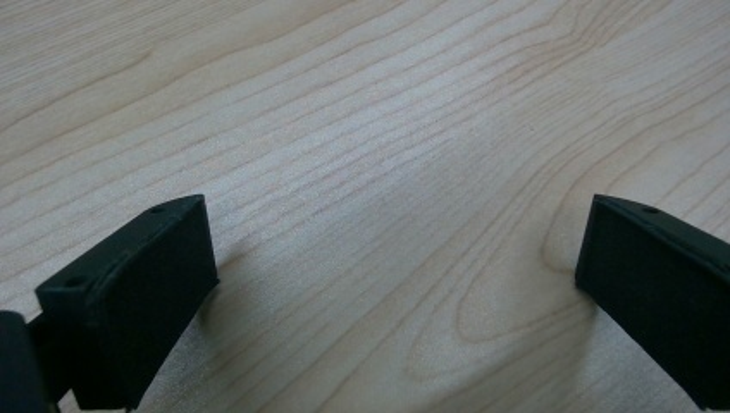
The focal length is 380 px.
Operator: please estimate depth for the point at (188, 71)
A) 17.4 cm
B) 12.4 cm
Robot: B) 12.4 cm
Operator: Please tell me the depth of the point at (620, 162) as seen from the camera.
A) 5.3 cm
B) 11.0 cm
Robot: B) 11.0 cm
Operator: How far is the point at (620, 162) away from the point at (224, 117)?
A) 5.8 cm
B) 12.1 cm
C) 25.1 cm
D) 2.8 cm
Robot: B) 12.1 cm
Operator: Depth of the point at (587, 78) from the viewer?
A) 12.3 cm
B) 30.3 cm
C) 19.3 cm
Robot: A) 12.3 cm
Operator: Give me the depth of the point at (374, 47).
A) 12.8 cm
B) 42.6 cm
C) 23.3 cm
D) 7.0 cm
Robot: A) 12.8 cm
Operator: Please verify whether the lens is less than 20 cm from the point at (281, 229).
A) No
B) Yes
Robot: B) Yes
